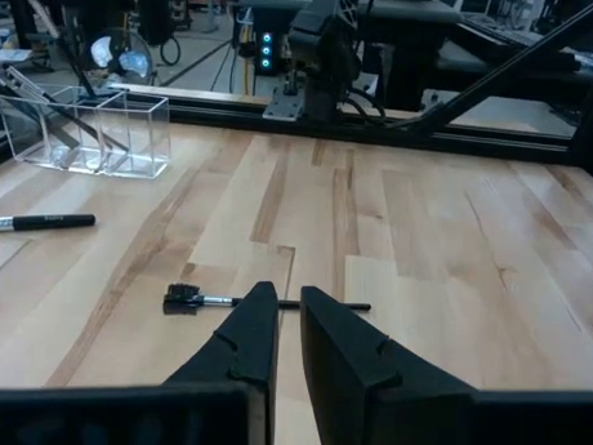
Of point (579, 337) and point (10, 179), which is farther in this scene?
point (10, 179)

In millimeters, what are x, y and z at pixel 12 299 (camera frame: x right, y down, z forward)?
(-207, 56, 282)

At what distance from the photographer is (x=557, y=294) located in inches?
14.20

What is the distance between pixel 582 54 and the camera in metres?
0.829

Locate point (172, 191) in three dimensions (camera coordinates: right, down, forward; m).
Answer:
(-0.135, -0.033, 0.441)

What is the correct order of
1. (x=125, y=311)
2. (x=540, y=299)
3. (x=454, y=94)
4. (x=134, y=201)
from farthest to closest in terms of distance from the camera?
(x=454, y=94), (x=134, y=201), (x=540, y=299), (x=125, y=311)

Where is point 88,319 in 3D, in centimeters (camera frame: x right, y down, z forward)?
(-14.5, 6.7, 27.6)

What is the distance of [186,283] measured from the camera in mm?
321

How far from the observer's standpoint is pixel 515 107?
0.858 m

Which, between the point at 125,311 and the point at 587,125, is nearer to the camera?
the point at 125,311

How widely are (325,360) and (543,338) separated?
29.4 centimetres

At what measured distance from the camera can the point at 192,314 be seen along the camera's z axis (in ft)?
0.961

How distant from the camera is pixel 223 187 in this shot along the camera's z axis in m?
0.458

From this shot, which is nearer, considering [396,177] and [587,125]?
[396,177]

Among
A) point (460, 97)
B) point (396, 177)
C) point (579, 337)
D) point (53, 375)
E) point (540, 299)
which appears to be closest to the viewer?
point (53, 375)

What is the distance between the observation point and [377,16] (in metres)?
0.826

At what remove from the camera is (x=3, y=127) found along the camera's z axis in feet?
1.591

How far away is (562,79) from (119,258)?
33.41 inches

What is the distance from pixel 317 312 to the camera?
0.088 meters

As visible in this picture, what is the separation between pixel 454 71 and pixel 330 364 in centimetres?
89.7

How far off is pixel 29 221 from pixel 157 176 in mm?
150

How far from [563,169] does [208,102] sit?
0.511 metres

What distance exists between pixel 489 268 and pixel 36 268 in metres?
0.381
